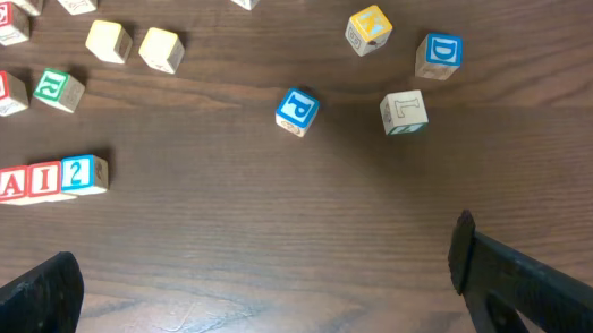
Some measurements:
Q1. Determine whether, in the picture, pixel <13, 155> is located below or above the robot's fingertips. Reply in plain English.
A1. In the picture, pixel <13, 155> is above the robot's fingertips.

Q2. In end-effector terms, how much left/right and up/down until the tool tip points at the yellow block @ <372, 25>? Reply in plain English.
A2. Needs 10.5 centimeters right and 2.6 centimeters up to point at the yellow block @ <372, 25>.

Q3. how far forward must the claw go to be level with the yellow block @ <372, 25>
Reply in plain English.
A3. 28.3 centimeters.

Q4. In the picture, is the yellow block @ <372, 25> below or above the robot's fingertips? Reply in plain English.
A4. In the picture, the yellow block @ <372, 25> is above the robot's fingertips.

